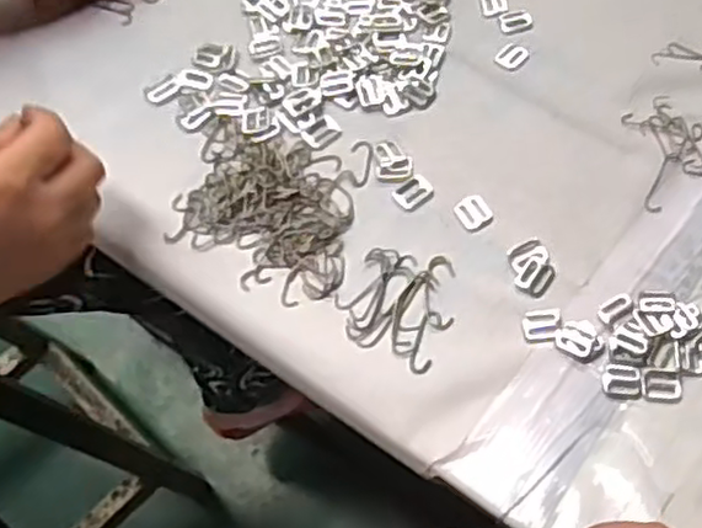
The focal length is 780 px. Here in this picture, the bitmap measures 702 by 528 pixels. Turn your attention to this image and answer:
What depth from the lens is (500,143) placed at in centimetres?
50.2

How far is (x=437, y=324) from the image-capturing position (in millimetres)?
457

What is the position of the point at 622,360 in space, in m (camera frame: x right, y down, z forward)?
(0.154, 0.055, 0.419)

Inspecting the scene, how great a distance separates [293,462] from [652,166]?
0.938 metres

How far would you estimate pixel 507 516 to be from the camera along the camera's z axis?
40.3 centimetres

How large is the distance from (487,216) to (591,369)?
0.118m

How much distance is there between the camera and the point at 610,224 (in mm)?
461

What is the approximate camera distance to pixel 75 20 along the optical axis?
2.023ft

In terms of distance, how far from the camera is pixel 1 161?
1.444 feet

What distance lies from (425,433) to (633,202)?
7.47 inches

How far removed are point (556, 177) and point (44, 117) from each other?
28.6cm

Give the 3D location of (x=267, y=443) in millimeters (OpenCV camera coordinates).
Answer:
(-112, 280, 1298)

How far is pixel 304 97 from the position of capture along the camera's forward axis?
0.545 meters

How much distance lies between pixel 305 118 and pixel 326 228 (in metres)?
0.084

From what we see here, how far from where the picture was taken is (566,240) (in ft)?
1.517

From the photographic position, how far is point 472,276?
0.466 metres

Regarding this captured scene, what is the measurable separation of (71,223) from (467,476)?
25.2 cm

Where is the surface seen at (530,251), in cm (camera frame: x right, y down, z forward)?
(11.0, -0.7, 46.2)
